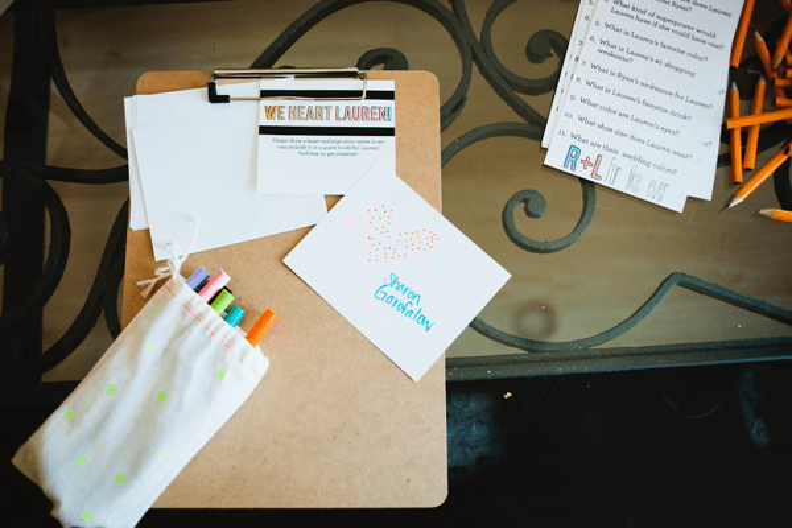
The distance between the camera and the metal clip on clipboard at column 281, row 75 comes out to 35.4 centimetres.
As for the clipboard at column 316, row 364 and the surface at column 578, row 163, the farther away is the surface at column 578, row 163.
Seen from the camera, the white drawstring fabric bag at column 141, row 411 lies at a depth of 29.8 centimetres.
